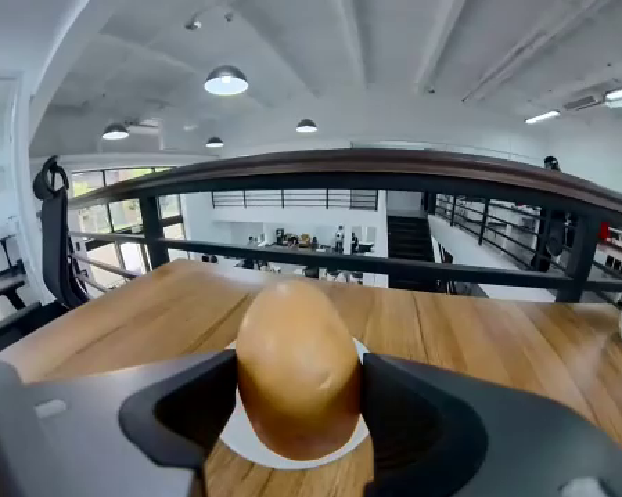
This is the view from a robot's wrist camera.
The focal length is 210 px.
In this photo, does the point at (270, 144) lie less than 5 meters from the point the shot was taken from?
no
Of the two, the point at (384, 90) and the point at (160, 74), which one is farther back?
the point at (384, 90)
Of the two, the point at (329, 215) and the point at (460, 344), which one is farther back?
the point at (329, 215)
Which one is less deep in the scene, the point at (172, 100) or the point at (158, 349)?
the point at (158, 349)
How far is the point at (460, 344) away from the point at (160, 74)? Report lengths in meters. A rough figure will do.
5.6 meters
